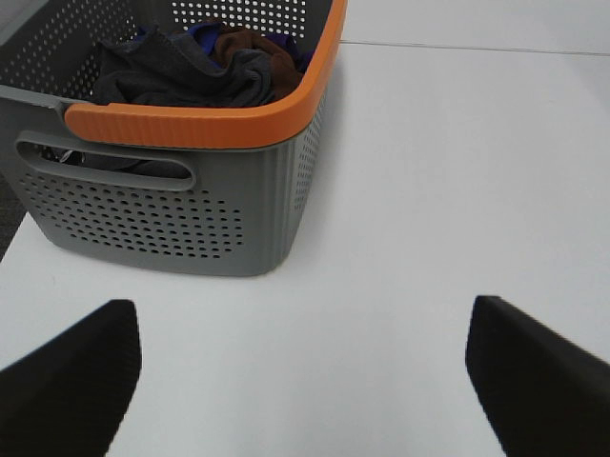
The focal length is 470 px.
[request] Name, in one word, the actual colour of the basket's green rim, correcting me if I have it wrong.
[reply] Orange
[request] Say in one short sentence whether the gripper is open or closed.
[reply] The gripper is open.
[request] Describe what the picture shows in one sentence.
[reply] A grey perforated basket with an orange rim holds dark grey, brown and blue cloth on a white surface, with two black gripper fingers at the bottom corners.
[request] Looking at this photo, would you say the grey basket at (192, 125) is nearer to the camera than the spot at pixel (380, 186)?
[reply] Yes
